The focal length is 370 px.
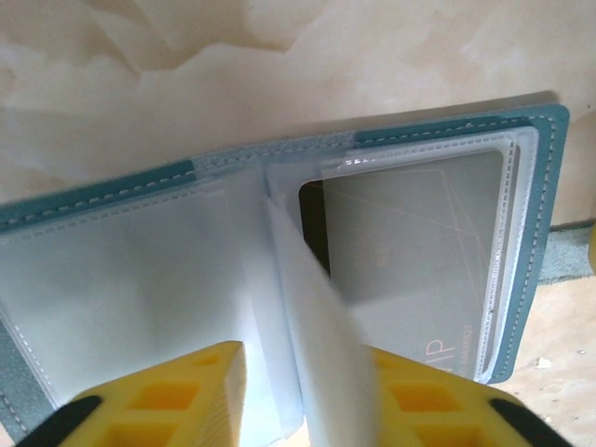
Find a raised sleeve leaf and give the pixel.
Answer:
(312, 280)

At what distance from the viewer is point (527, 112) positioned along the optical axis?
9.7cm

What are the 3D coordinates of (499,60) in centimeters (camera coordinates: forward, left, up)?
(9.2, -5.3, 4.2)

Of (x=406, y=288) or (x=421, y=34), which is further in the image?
(x=406, y=288)

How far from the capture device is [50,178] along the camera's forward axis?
0.092 metres

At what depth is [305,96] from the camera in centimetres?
9.0

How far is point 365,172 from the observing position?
3.61 inches

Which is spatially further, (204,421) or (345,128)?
(345,128)

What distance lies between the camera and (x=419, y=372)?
0.239ft

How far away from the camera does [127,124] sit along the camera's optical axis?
0.088m

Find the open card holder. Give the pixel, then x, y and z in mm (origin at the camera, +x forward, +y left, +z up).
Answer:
[551,186], at (104, -75, 12)

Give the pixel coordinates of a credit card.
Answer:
(410, 242)

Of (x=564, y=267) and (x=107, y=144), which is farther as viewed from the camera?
(x=564, y=267)

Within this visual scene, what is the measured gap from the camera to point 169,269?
9.8cm

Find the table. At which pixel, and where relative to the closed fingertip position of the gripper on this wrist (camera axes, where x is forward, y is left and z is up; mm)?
[280, 56], offset (-8, 3, 74)

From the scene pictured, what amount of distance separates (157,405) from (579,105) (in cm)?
12.9

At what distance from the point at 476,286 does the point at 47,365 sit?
0.420ft

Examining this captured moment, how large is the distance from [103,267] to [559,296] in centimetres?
15.1

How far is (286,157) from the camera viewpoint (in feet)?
0.299

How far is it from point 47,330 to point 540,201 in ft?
0.470

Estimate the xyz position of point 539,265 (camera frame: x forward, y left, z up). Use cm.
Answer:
(11.7, -8.0, -1.3)
